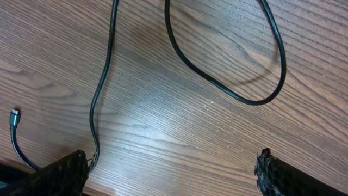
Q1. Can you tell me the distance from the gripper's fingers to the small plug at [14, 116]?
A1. About 29.1 cm.

